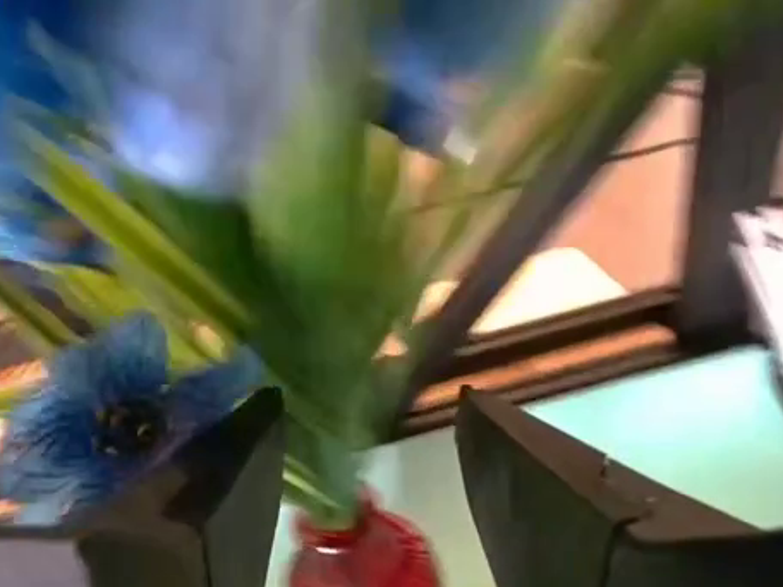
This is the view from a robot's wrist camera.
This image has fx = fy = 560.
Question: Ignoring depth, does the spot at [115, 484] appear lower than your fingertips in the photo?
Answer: Yes.

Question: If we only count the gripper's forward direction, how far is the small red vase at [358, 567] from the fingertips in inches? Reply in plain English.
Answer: 1.7 inches in the pointing direction.

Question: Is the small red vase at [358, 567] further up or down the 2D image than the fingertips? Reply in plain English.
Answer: The small red vase at [358, 567] is further down in the 2D image.

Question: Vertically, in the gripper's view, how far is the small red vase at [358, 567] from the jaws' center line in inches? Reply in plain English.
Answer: 3.3 inches down in the tool frame.

